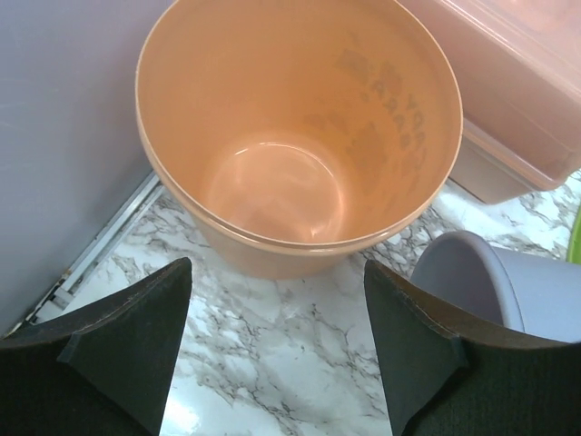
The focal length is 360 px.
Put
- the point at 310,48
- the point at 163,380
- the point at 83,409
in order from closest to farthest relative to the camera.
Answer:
the point at 83,409 < the point at 163,380 < the point at 310,48

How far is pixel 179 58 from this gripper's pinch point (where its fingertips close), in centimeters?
22.6

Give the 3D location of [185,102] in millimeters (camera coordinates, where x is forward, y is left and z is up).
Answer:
(329, 100, 112)

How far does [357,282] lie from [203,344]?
20.6cm

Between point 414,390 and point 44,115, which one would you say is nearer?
point 414,390

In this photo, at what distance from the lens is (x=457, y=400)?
0.220 feet

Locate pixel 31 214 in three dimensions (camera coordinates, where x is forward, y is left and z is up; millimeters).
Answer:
(350, 261, 8)

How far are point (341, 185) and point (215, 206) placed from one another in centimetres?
17.1

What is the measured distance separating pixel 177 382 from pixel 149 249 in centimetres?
16.3

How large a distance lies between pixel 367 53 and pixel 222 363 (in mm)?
371

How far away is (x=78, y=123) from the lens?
339mm

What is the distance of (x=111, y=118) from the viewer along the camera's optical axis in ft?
1.224

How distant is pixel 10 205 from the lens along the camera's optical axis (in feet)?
1.057

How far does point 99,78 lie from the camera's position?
328 millimetres

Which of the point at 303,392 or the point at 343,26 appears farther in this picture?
the point at 303,392

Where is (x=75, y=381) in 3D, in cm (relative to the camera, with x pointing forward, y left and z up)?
(6.9, 4.3, -3.1)

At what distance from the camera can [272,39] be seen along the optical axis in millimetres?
343

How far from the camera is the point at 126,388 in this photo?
0.090 meters

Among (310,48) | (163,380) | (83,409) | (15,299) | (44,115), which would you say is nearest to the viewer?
(83,409)

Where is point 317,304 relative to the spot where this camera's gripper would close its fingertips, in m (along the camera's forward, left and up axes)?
(0.303, -0.037, -0.086)

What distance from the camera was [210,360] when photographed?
1.368 ft

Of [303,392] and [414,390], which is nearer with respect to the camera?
[414,390]

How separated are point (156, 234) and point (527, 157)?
0.460 meters

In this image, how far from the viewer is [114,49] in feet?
1.067

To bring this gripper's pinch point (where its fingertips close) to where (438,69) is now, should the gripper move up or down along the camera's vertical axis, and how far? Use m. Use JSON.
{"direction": "up", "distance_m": 0.140}

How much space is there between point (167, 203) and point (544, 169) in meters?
0.463

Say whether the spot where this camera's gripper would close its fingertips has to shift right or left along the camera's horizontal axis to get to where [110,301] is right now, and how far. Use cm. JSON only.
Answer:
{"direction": "left", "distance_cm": 4.4}
